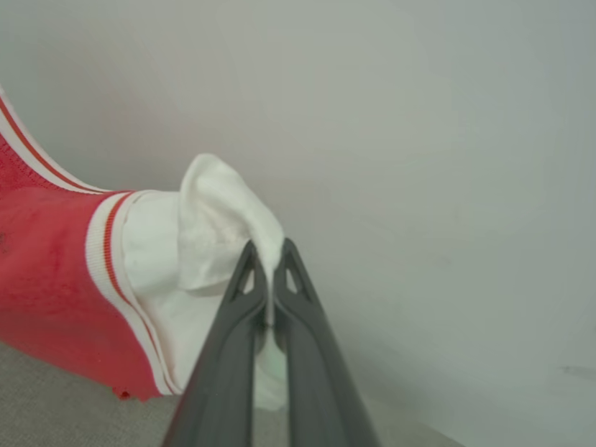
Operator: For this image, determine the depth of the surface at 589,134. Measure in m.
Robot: 0.286 m
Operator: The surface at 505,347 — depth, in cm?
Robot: 44.2 cm
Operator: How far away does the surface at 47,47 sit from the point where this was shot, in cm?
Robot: 34.5 cm
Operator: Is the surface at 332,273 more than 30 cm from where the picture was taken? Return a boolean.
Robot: true
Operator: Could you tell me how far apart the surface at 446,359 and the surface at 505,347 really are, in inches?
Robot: 2.9 in
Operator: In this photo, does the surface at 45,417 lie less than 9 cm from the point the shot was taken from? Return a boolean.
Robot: false
